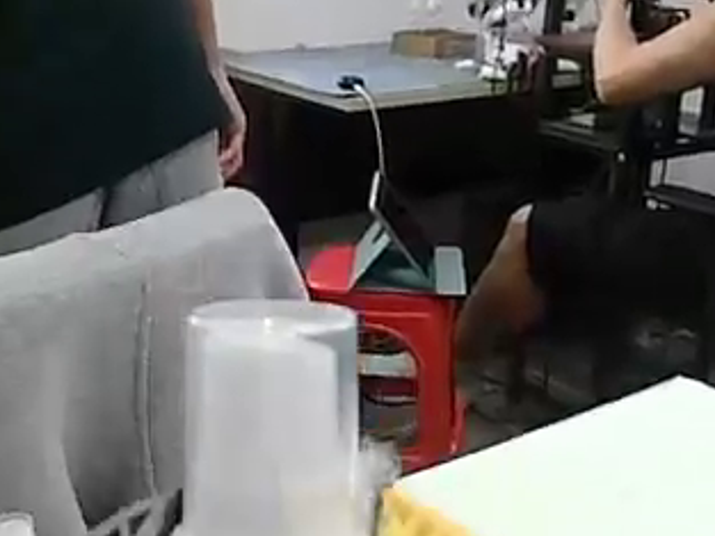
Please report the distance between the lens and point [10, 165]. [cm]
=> approximately 79.7 centimetres
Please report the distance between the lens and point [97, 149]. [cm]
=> approximately 82.4 centimetres
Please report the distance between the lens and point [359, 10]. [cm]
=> approximately 277.6 centimetres
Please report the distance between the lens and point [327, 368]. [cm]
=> approximately 11.0 centimetres
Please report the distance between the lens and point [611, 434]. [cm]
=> approximately 68.6 centimetres
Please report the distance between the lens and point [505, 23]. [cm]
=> approximately 214.2 centimetres
